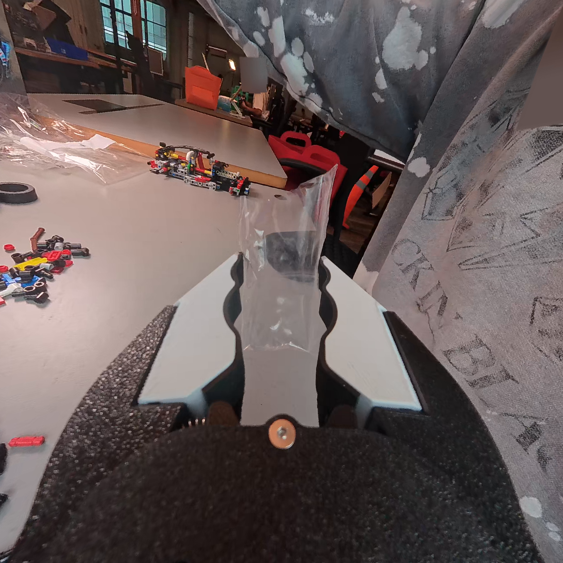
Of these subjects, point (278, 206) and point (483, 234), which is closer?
point (278, 206)

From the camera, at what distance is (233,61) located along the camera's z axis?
14.856 feet

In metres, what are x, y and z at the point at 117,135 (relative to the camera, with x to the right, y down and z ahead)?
(-0.425, -0.380, 0.613)

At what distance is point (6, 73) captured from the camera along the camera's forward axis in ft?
1.467

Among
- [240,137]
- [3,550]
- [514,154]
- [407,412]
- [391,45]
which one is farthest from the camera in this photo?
[240,137]

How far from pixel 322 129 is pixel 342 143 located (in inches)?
168.03

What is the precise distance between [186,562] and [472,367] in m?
0.209

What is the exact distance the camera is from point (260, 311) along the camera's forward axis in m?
0.141

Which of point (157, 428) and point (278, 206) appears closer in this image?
point (157, 428)

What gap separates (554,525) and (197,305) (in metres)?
0.249

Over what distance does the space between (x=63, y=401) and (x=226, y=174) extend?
0.522m

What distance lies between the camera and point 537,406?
0.147 meters

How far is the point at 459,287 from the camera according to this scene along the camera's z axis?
20.0 centimetres

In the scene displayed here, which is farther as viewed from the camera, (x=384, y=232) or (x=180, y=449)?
(x=384, y=232)

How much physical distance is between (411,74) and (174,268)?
0.342m

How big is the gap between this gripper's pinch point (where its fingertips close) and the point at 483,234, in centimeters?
17.1

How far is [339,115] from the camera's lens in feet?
0.959

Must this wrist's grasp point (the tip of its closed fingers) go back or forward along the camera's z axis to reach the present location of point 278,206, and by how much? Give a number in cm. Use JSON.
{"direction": "back", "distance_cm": 2.8}

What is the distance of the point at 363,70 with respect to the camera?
0.837 feet

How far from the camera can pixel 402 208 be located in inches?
10.87

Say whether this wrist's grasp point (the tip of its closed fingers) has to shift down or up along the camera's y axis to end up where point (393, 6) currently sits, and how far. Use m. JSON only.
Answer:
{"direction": "up", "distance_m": 0.251}

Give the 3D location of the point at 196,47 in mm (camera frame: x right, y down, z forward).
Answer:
(-1693, -4673, 4726)

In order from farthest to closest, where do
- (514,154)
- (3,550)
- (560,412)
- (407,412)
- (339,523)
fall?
(514,154) → (560,412) → (3,550) → (407,412) → (339,523)

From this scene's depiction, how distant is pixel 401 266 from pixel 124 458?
27.4 cm

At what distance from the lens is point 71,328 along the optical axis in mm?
205

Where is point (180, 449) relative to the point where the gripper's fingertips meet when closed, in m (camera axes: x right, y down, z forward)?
(-0.021, 0.049, -0.104)

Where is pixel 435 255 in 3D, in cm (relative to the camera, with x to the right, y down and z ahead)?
(15.0, -2.6, 23.0)
